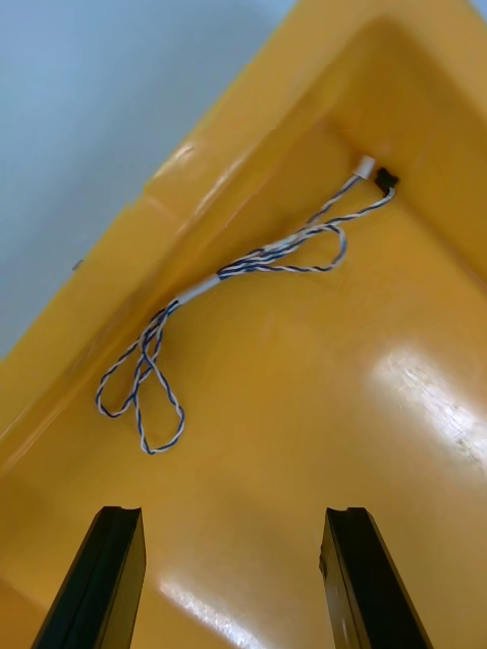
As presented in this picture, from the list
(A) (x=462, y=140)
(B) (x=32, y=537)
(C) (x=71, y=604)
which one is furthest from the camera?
(B) (x=32, y=537)

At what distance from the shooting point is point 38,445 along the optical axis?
187mm

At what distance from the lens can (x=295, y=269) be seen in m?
0.175

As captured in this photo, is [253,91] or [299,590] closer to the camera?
[253,91]

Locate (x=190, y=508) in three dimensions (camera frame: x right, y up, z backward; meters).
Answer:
(-0.026, -0.091, -0.196)

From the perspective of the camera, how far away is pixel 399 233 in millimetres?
180

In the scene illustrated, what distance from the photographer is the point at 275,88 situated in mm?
105

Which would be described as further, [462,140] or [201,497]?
[201,497]

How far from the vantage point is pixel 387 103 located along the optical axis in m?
0.135

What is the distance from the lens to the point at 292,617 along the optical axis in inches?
8.28

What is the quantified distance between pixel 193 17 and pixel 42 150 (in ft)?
0.273

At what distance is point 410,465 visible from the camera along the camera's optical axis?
0.199 metres

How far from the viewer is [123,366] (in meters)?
0.181

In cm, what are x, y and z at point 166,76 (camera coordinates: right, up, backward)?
(-3.2, 10.4, -16.6)

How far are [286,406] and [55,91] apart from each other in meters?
0.170

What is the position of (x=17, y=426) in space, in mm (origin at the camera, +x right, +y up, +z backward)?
(-69, -31, -120)

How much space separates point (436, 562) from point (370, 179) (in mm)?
195

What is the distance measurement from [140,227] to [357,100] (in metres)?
0.094

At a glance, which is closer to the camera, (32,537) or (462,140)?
(462,140)

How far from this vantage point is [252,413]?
190mm

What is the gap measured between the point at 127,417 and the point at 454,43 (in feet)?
0.589

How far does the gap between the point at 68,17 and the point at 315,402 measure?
19.5 cm

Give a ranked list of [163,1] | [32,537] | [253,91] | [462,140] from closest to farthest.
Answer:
[253,91] < [462,140] < [163,1] < [32,537]
